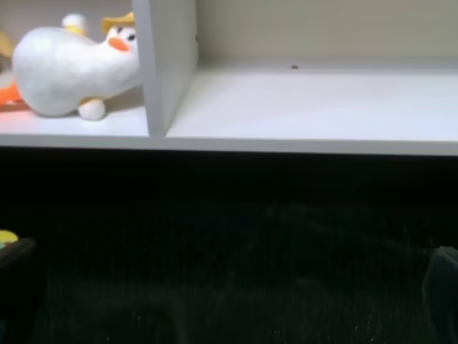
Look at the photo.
> Suppose the white duck gets nudged to the left in the picture; would it end up more centred? Return JSON.
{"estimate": "no"}
> If the white duck were pushed to the left in the image, would it end up nearer the photo's centre? Return JSON.
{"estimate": "no"}
